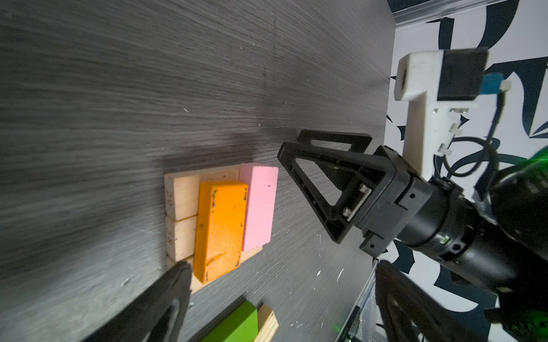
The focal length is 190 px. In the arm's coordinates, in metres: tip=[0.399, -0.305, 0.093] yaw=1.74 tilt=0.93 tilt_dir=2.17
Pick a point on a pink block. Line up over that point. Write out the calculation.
Pink block: pixel (259, 175)
Spot straight below the gripper: (220, 241)
Offset right in the picture ≈ 0.035 m
Offset up in the picture ≈ 0.037 m
Picture right, in the arm's axes = (cos(yaw), sin(yaw)) = (cos(1.74), sin(1.74)) = (-0.168, 0.986)
Picture up, in the arm's axes = (-sin(yaw), cos(yaw)) = (-0.986, -0.168)
Move = offset right × picture right + offset up × picture up = 0.035 × (-0.168, 0.986) + 0.037 × (-0.986, -0.168) = (-0.042, 0.028) m
Target = tip + move = (0.399, -0.305) + (-0.042, 0.028) = (0.357, -0.277) m
Length of the move = √((-0.042)² + 0.028²) = 0.050 m
Lined up to begin with (within 0.02 m)? 0.050 ≥ 0.02, so no
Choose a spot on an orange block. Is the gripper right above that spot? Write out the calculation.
Orange block: pixel (223, 196)
Spot straight below the gripper: (220, 241)
Offset right in the picture ≈ 0.003 m
Offset up in the picture ≈ 0.028 m
Picture right, in the arm's axes = (cos(yaw), sin(yaw)) = (cos(1.74), sin(1.74)) = (-0.168, 0.986)
Picture up, in the arm's axes = (-sin(yaw), cos(yaw)) = (-0.986, -0.168)
Move = offset right × picture right + offset up × picture up = 0.003 × (-0.168, 0.986) + 0.028 × (-0.986, -0.168) = (-0.028, -0.002) m
Target = tip + move = (0.399, -0.305) + (-0.028, -0.002) = (0.371, -0.307) m
Length of the move = √((-0.028)² + (-0.002)²) = 0.028 m
Lined up (within 0.02 m)? 0.028 ≥ 0.02, so no
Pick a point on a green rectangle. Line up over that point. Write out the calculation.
Green rectangle: pixel (238, 328)
Spot straight below the gripper: (220, 241)
Offset right in the picture ≈ 0.024 m
Offset up in the picture ≈ -0.088 m
Picture right, in the arm's axes = (cos(yaw), sin(yaw)) = (cos(1.74), sin(1.74)) = (-0.168, 0.986)
Picture up, in the arm's axes = (-sin(yaw), cos(yaw)) = (-0.986, -0.168)
Move = offset right × picture right + offset up × picture up = 0.024 × (-0.168, 0.986) + (-0.088) × (-0.986, -0.168) = (0.083, 0.038) m
Target = tip + move = (0.399, -0.305) + (0.083, 0.038) = (0.482, -0.267) m
Length of the move = √(0.083² + 0.038²) = 0.091 m
Lined up to begin with (within 0.02 m)? 0.091 ≥ 0.02, so no
